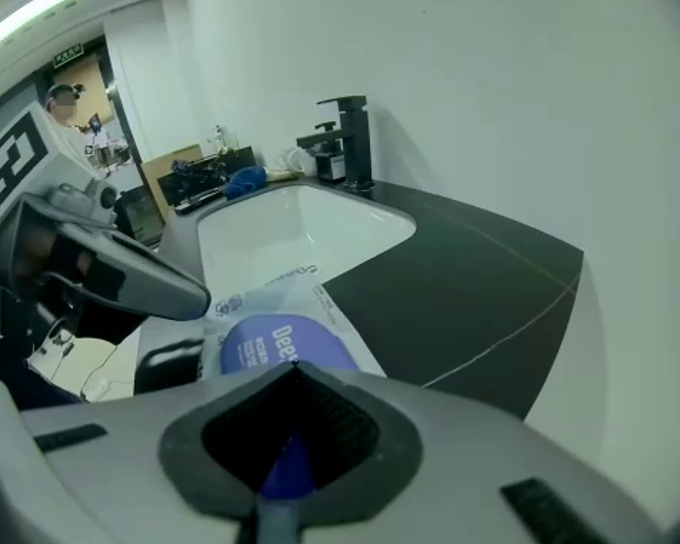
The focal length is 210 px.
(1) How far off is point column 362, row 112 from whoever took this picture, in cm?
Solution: 35.5 cm
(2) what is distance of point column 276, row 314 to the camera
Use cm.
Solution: 15.1 cm
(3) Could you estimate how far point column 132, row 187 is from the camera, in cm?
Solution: 153.5 cm
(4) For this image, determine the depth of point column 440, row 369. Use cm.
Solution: 13.8 cm
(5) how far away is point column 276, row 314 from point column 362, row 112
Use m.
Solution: 0.402 m
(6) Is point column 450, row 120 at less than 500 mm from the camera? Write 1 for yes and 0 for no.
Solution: 1
